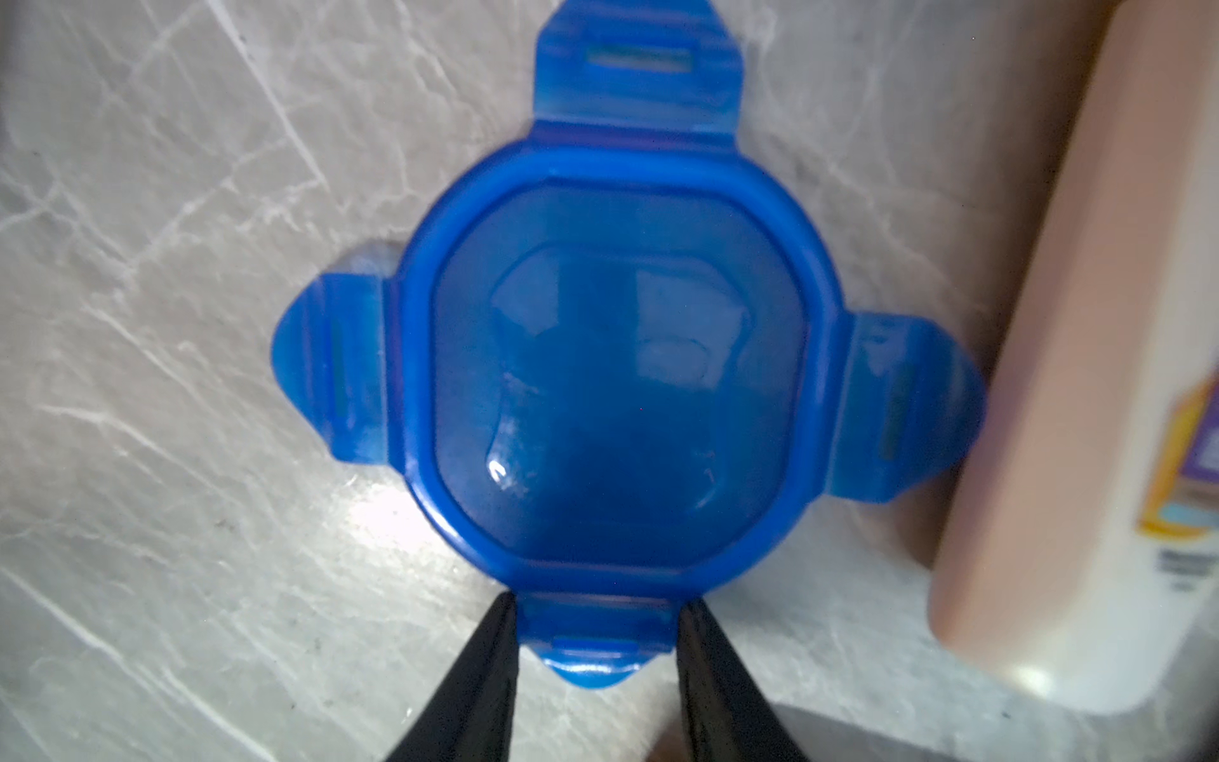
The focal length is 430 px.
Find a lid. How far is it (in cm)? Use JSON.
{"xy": [612, 369], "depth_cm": 8.2}
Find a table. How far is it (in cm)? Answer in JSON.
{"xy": [164, 329], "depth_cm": 8.5}
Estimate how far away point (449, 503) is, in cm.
8.6
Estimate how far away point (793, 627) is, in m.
0.098
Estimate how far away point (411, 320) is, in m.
0.079
